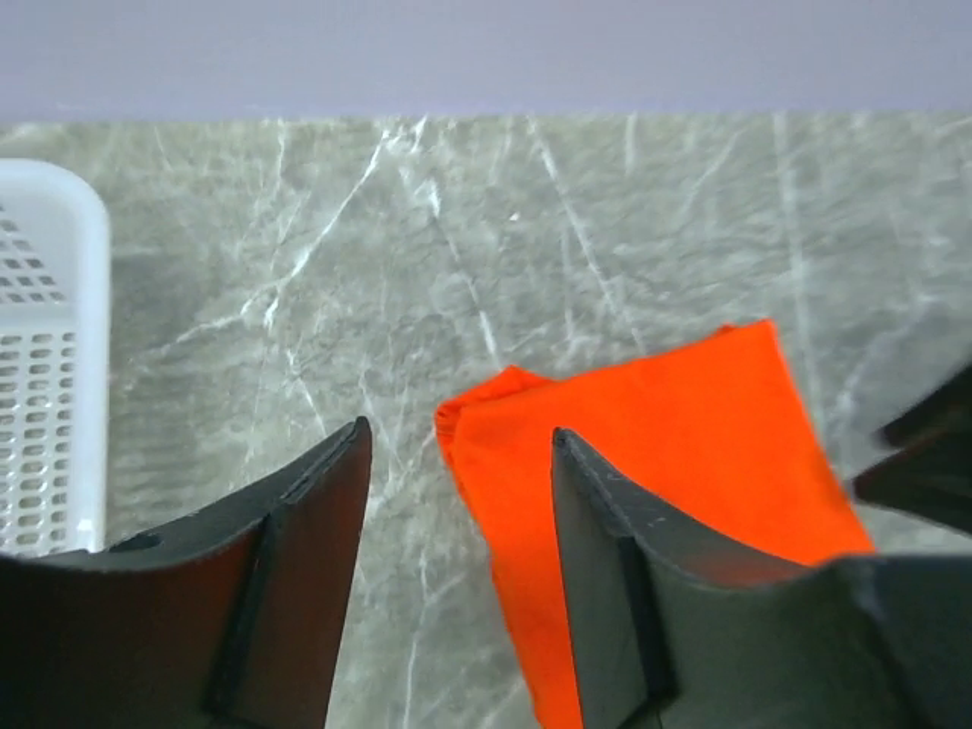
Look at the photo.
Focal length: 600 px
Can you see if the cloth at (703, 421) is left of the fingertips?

No.

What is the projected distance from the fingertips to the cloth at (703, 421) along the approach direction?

Ignoring sideways offset, the cloth at (703, 421) is ahead of the fingertips along the gripper's axis by 5.9 in.

